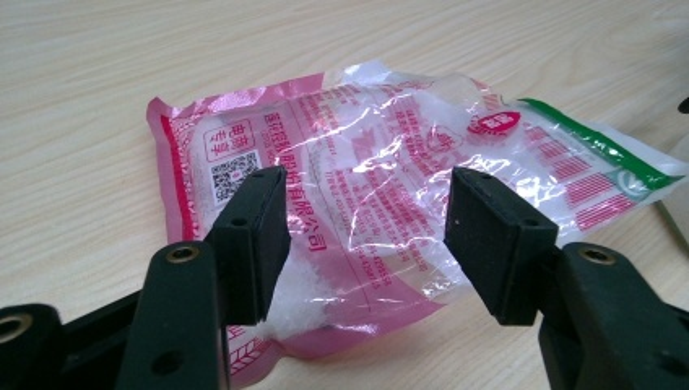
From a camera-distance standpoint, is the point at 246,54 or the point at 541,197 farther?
the point at 246,54

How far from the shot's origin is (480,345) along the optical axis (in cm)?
14.8

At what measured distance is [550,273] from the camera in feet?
0.24

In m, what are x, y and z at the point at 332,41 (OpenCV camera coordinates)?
(-0.010, -0.121, 0.276)

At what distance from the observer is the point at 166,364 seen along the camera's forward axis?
2.00 inches

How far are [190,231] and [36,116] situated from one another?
0.15 metres

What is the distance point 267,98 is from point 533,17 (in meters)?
0.26

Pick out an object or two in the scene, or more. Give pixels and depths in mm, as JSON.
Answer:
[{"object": "packet", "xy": [382, 187], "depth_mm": 169}]

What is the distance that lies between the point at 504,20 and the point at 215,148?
0.28m

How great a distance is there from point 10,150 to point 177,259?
20.3 cm

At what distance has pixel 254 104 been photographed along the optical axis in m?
0.21

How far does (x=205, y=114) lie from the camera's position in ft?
0.67

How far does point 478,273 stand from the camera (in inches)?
3.62

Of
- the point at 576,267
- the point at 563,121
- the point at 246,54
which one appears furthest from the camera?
the point at 246,54

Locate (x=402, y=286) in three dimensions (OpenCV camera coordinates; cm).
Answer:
(2.3, 3.7, 14.2)

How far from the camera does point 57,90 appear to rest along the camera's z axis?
229mm

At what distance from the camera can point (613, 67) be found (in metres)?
0.27

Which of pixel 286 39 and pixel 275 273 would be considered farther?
pixel 286 39
